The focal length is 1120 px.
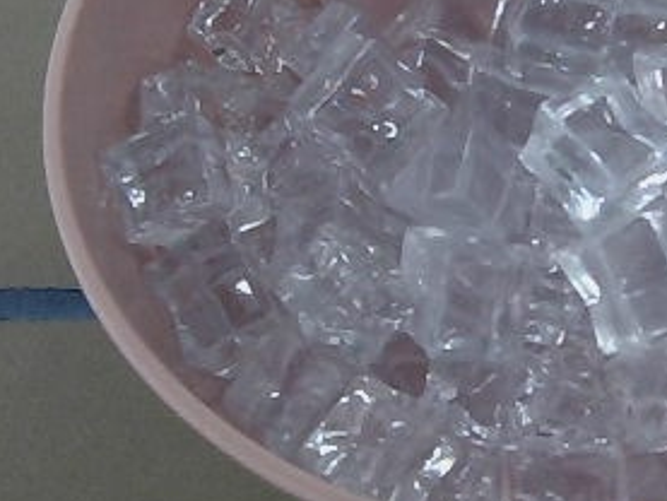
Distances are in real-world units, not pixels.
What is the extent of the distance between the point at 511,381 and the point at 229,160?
7.3 centimetres

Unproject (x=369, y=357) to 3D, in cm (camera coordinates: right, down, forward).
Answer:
(0.7, 2.1, 22.2)

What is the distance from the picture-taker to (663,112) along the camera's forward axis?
0.776 feet

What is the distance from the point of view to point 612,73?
24.6 centimetres

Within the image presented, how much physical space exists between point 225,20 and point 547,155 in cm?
8.2

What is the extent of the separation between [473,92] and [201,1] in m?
0.066

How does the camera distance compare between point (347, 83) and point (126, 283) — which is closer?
point (126, 283)

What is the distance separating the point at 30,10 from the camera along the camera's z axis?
36.6 cm

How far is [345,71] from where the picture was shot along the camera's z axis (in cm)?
24.9

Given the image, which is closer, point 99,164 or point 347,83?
point 99,164

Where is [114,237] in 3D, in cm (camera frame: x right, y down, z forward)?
(-4.0, -0.3, 21.8)

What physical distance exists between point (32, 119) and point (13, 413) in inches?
3.66

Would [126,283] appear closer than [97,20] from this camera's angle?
Yes

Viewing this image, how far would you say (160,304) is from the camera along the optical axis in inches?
8.65

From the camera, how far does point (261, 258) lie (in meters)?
0.231

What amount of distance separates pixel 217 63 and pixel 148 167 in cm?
4.1

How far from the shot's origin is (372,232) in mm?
234

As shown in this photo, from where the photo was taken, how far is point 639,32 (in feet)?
0.823

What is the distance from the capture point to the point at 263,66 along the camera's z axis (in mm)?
258

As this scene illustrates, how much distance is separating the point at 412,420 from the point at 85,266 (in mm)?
66

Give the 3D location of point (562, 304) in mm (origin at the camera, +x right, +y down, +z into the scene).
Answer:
(47, 11, 227)
